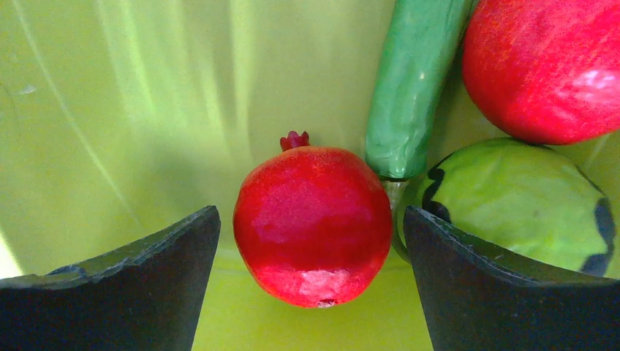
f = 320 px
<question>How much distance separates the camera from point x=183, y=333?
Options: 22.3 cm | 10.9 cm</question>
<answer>10.9 cm</answer>
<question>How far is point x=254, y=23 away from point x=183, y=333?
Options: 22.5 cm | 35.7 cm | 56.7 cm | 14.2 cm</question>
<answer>14.2 cm</answer>
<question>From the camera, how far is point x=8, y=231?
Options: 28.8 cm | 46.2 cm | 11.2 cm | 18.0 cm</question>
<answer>11.2 cm</answer>
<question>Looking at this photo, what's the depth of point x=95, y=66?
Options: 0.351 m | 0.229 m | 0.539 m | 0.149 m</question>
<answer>0.149 m</answer>
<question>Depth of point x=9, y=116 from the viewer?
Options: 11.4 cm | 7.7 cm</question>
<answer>11.4 cm</answer>
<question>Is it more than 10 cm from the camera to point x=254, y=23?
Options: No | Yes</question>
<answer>Yes</answer>
